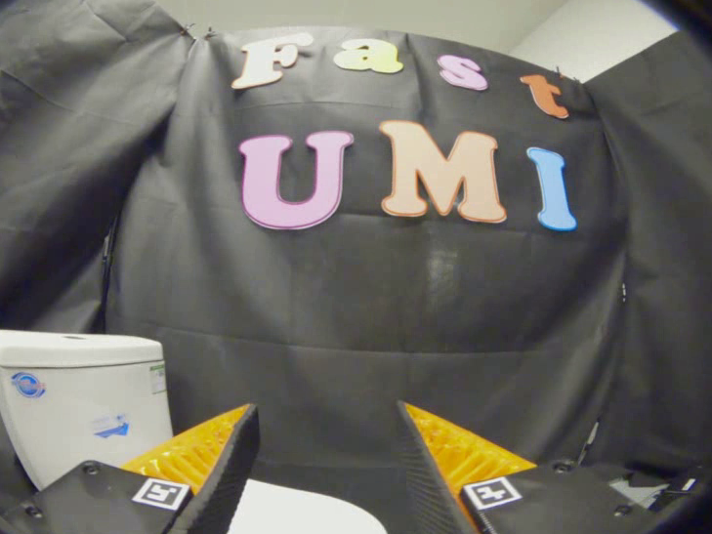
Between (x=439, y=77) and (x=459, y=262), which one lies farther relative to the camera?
(x=439, y=77)

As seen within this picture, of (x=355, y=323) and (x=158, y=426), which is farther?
(x=355, y=323)

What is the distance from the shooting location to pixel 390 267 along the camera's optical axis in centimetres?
73.0

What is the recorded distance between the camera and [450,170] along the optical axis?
77.1 centimetres

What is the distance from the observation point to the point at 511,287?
2.435 feet

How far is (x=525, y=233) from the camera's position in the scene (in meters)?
0.769

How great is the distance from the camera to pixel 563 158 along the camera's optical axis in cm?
83.4

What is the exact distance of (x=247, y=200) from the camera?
758 mm

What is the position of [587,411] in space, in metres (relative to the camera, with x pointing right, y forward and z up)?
(0.727, 0.691, -0.488)

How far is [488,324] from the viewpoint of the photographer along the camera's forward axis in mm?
726

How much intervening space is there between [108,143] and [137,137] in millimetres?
102

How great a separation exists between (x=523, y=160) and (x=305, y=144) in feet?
2.064

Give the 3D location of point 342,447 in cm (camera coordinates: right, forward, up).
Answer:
(-2.6, 64.1, -48.6)

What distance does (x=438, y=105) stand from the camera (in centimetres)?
81.5

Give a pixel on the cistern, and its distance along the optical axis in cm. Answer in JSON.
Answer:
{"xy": [79, 399], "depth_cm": 29.0}

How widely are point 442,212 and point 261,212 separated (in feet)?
1.452

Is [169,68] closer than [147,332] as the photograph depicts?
No

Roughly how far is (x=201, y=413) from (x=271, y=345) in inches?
10.71
